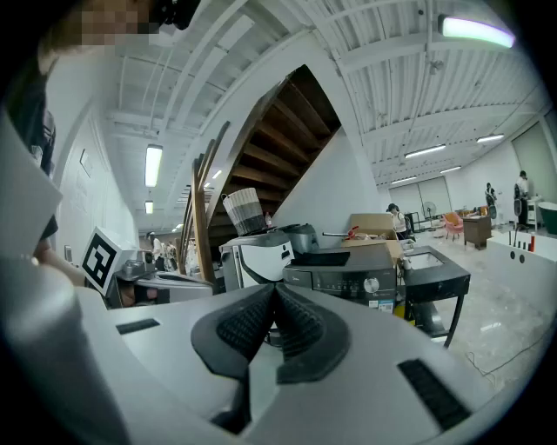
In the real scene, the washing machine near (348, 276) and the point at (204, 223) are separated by 1.83 meters, point to point.
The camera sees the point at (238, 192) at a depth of 1.23 meters.
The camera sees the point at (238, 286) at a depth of 1.14 meters.
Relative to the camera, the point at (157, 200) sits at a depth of 3.12 meters.
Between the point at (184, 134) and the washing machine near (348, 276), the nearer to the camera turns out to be the washing machine near (348, 276).
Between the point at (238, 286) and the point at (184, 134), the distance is 2.08 meters.
